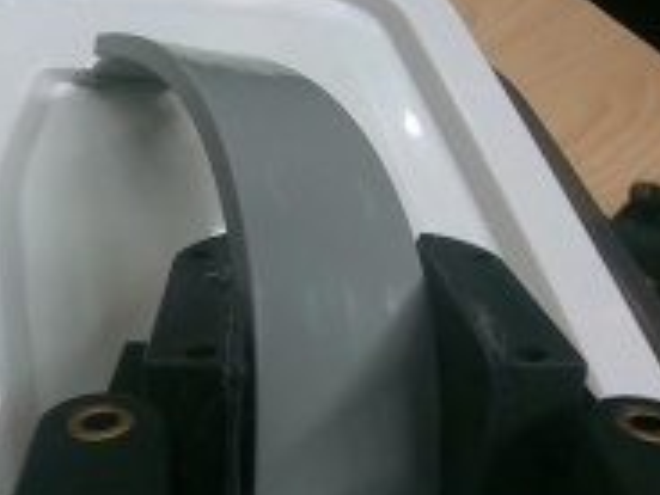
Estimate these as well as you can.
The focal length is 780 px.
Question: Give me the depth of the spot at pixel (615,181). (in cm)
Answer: 44.5 centimeters

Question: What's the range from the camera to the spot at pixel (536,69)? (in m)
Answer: 0.492 meters

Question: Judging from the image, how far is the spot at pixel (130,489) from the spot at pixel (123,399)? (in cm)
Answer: 1.4 centimeters

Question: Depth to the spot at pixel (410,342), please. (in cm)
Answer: 8.6 centimeters

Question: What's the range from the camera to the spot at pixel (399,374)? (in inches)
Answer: 3.3 inches

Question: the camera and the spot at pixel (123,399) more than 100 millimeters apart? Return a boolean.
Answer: false

